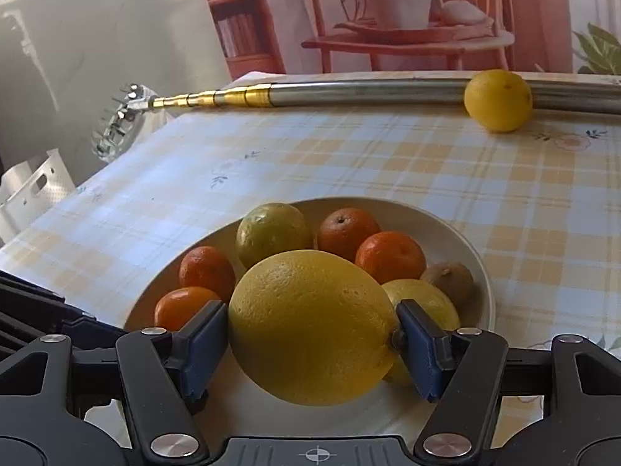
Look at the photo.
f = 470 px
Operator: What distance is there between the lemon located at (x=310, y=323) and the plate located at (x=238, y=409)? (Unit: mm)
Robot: 122
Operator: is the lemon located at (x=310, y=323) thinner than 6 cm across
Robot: yes
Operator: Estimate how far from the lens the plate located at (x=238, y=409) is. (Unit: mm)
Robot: 211
